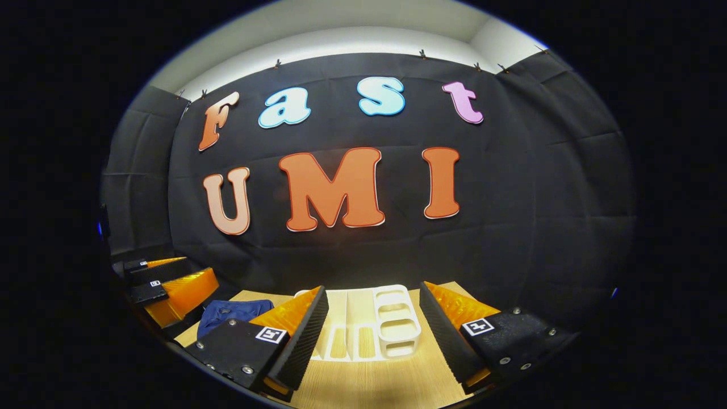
The camera sees pixel 279,184 at a depth of 0.621 m.
The camera sees the blue schoolbag @ 236,312 at a depth of 0.404 m.
The camera sees pixel 270,150 at a depth of 0.598 m.
The camera sees pixel 392,162 at a depth of 0.631 m.
The camera sees pixel 275,120 at a depth of 0.583 m.
